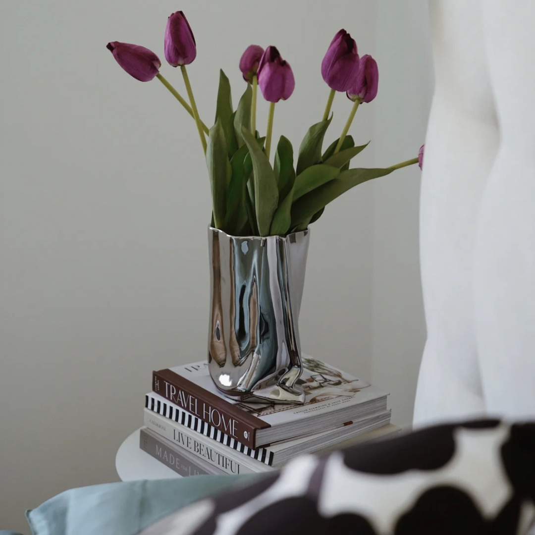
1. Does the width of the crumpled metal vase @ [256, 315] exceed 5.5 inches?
no
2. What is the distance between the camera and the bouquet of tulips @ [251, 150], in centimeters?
approximately 121.3 centimeters
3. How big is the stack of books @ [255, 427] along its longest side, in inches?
approximately 12.6 inches
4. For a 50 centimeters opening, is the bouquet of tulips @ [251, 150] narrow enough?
yes
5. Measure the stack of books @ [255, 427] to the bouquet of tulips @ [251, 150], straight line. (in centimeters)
approximately 33.4 centimeters
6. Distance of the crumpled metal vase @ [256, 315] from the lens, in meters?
approximately 1.269 meters
